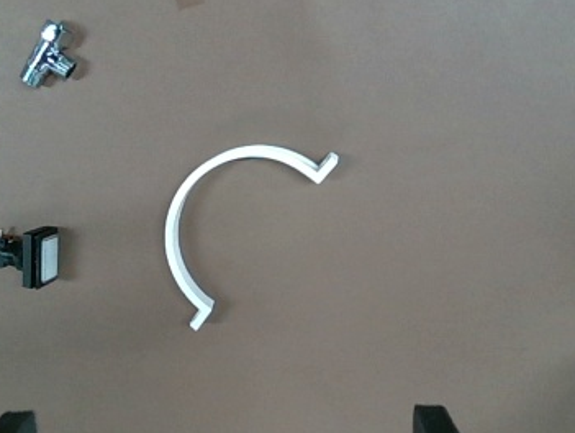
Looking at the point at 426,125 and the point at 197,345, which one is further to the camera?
the point at 197,345

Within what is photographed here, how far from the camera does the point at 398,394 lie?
60.0 centimetres

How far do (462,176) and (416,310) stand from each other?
128 mm

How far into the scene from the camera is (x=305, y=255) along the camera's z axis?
1.881ft

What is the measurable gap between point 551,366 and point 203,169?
363mm

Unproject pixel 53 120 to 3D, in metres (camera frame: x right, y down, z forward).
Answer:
(-0.207, -0.085, 0.550)

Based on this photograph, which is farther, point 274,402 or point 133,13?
point 274,402

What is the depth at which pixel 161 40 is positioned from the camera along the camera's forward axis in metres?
0.536

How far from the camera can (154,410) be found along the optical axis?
0.606 m

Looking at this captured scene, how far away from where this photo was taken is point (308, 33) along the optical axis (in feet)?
1.750

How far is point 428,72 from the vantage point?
21.24 inches

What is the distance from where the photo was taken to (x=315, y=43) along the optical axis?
53.5 cm

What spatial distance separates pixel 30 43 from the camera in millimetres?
537

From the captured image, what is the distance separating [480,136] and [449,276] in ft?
0.416

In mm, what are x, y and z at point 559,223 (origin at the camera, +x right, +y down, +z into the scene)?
(239, 6, 566)

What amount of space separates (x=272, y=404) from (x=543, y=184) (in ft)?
1.034

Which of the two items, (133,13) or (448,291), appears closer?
(133,13)

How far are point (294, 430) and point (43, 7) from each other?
1.459 ft

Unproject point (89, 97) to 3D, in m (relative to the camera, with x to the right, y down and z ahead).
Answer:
(-0.174, -0.104, 0.546)

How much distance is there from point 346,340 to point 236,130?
0.706 feet

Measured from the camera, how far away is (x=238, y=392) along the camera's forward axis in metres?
0.601
